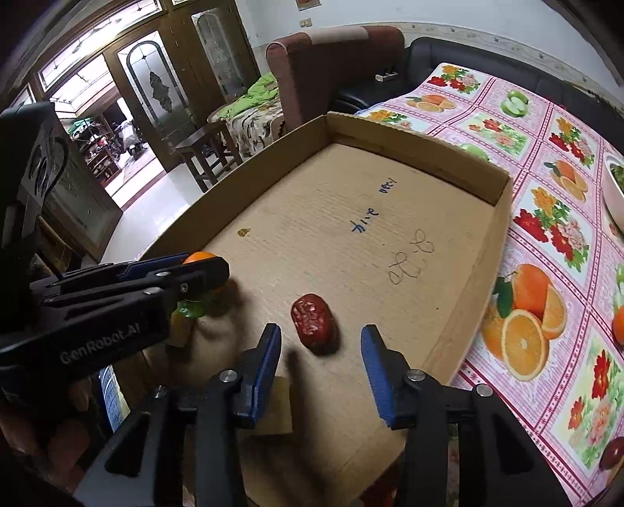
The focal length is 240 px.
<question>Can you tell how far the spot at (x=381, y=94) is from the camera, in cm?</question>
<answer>around 98.0 centimeters</answer>
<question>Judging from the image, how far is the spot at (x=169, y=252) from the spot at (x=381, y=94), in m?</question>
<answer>around 1.284 meters</answer>
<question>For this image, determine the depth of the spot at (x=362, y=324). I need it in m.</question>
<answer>around 0.136 meters</answer>
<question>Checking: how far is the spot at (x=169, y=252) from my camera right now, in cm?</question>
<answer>around 17.3 centimeters</answer>
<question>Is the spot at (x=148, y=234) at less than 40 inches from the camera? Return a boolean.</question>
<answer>false</answer>
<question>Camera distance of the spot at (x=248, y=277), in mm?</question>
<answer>around 168 millimeters</answer>
